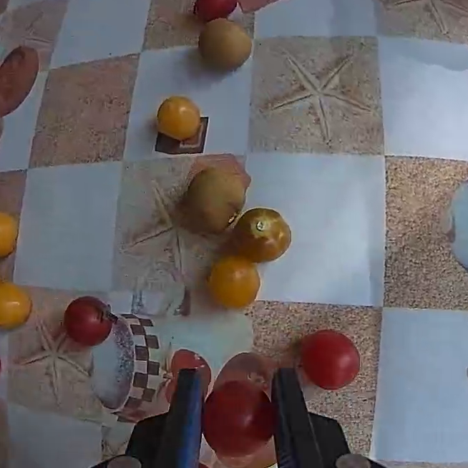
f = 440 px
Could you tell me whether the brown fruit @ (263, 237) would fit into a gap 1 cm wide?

No

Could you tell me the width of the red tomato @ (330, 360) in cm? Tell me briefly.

The real-world width of the red tomato @ (330, 360) is close to 2.3 cm.

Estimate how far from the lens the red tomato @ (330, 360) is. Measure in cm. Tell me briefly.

The red tomato @ (330, 360) appears at a camera distance of 16.3 cm.

